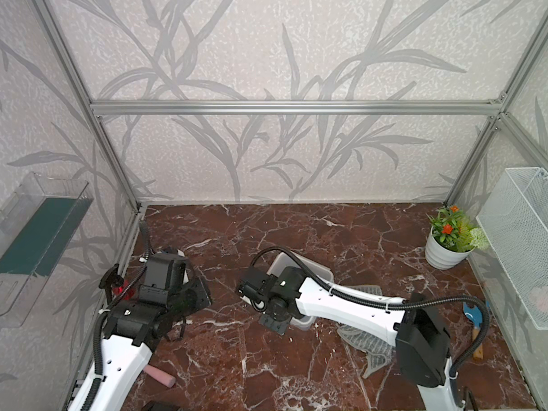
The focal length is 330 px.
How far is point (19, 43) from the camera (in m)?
0.727
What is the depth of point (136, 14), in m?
0.796
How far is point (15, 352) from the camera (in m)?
0.720
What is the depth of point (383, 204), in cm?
122.5
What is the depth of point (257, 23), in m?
0.815
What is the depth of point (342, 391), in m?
0.820
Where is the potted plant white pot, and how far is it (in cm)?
(456, 230), 94.1 cm
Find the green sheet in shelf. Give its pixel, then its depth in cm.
(42, 245), 63.8 cm
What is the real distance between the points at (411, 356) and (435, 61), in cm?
78.9
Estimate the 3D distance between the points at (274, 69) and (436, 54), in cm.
42.9
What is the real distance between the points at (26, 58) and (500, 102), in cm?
121.9
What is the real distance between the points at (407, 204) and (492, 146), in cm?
32.3
